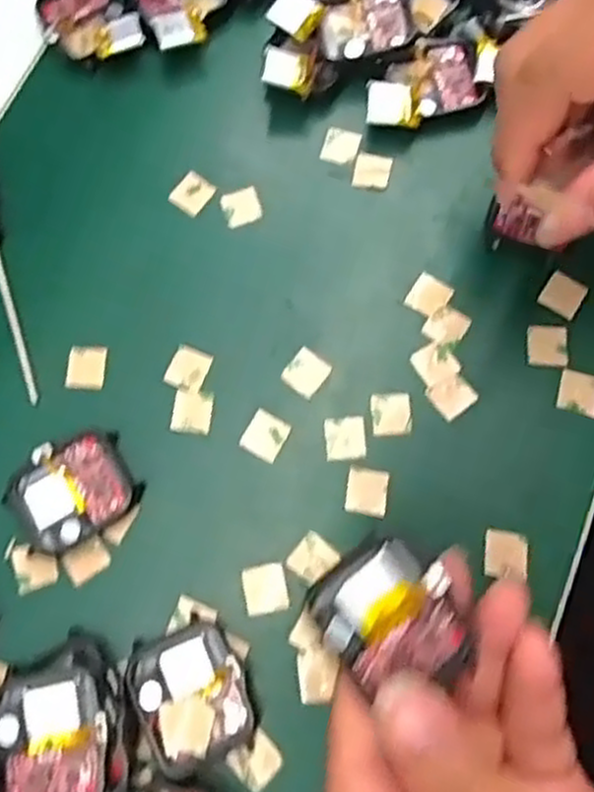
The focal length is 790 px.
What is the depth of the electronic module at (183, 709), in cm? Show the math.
Edge pixels: (167, 633), (212, 765)
Physical span ≈ 4.9 cm
Span in the image = sqrt((212 - 167)^2 + (765 - 633)^2) = 139 px
Distance = focal length * physical span / span in the image = 790 * 4.9 / 139 = 27.8 cm
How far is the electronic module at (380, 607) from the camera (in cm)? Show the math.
Edge pixels: (308, 614), (468, 614)
Physical span ≈ 4.5 cm
Span in the image = 468 - 308 = 160 px
Distance = focal length * physical span / span in the image = 790 * 4.5 / 160 = 22.2 cm
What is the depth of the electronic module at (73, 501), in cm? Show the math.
Edge pixels: (18, 520), (125, 460)
Physical span ≈ 4.7 cm
Span in the image = sqrt((125 - 18)^2 + (520 - 460)^2) = 123 px
Distance = focal length * physical span / span in the image = 790 * 4.7 / 123 = 30.2 cm
